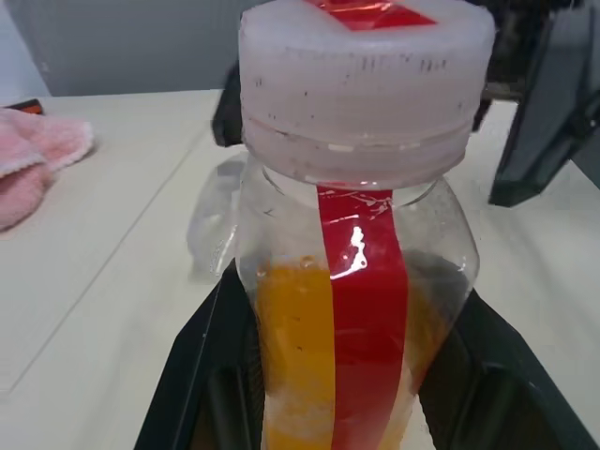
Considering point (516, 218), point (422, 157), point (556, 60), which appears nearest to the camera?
point (422, 157)

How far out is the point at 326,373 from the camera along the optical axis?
63 mm

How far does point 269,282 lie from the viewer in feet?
0.20

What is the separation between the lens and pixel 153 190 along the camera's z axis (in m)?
0.38

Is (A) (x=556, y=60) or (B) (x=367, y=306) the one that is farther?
(A) (x=556, y=60)

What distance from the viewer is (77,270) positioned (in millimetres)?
299

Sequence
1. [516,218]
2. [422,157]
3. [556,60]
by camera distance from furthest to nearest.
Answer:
[516,218]
[556,60]
[422,157]

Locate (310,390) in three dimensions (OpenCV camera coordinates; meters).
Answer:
(0.001, 0.030, 0.066)

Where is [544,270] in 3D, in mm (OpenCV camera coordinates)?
(164, 33, 252)

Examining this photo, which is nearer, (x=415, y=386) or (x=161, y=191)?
(x=415, y=386)

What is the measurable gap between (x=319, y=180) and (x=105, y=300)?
267 mm

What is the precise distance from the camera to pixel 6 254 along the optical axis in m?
0.32

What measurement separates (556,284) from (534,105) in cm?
20.4

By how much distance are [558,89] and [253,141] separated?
0.07m

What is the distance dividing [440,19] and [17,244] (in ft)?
1.31

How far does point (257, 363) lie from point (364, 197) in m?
0.04

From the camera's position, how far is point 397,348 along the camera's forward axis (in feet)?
0.20

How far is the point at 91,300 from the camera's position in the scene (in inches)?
10.68

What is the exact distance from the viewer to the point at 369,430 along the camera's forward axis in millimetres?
72

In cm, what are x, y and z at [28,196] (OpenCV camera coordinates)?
(-28.8, -2.7, 38.2)

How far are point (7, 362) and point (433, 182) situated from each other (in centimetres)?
29.1

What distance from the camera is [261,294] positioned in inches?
2.49
